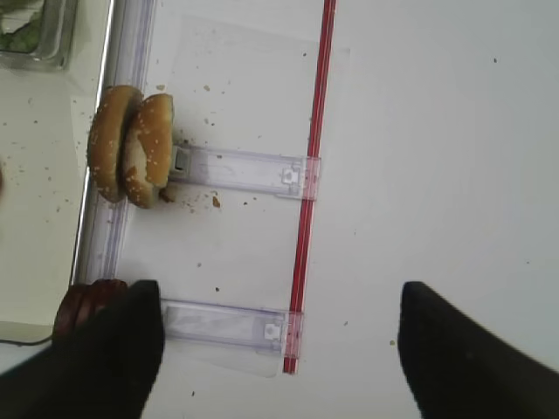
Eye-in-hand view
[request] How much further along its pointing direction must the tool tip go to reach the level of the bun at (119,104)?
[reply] 0.197 m
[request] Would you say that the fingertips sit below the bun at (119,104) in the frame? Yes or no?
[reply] yes
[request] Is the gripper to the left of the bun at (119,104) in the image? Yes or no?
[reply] no
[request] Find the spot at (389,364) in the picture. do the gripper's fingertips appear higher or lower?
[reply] higher
